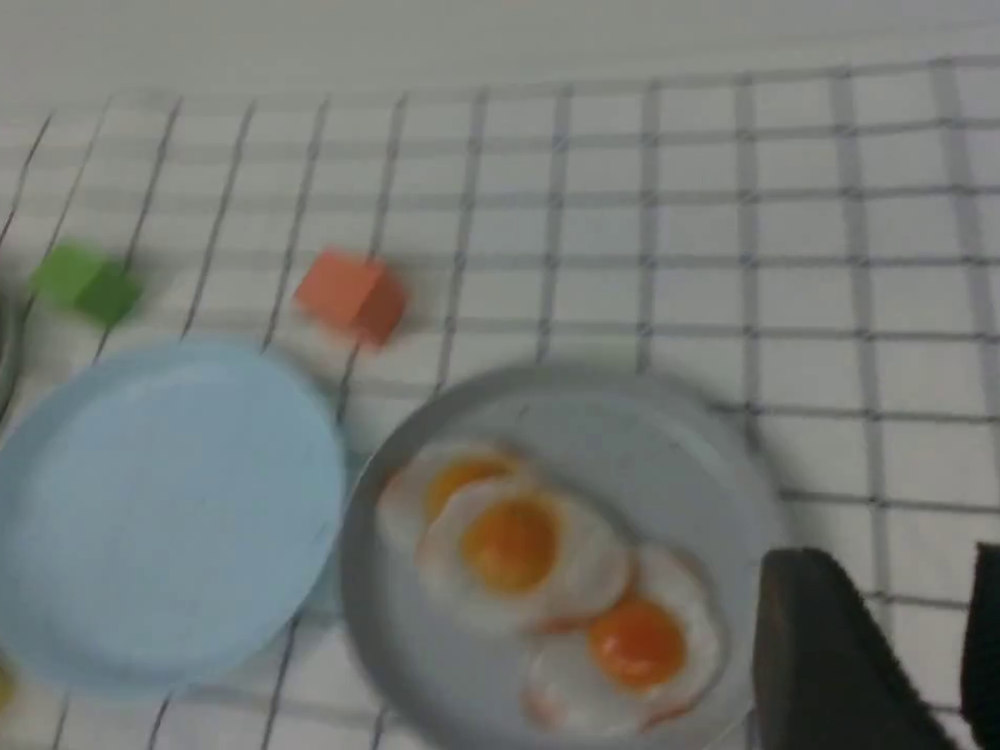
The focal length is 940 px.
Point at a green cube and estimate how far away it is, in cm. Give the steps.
Pixel: (78, 279)
Opposite edges: (73, 310), (101, 254)
Apparent size = sqrt((101 - 73)**2 + (310 - 254)**2) = 63 px
Real size ~ 3.2 cm
Depth = focal length * real size / apparent size = 940 * 3.2 / 63 = 47.7 cm
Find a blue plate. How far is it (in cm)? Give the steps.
Pixel: (156, 506)
Opposite edges: (133, 692), (180, 343)
Apparent size = sqrt((180 - 133)**2 + (692 - 343)**2) = 352 px
Real size ~ 16.7 cm
Depth = focal length * real size / apparent size = 940 * 16.7 / 352 = 44.6 cm
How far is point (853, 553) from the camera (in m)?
0.374
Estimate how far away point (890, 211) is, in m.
0.440
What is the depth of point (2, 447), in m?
0.467
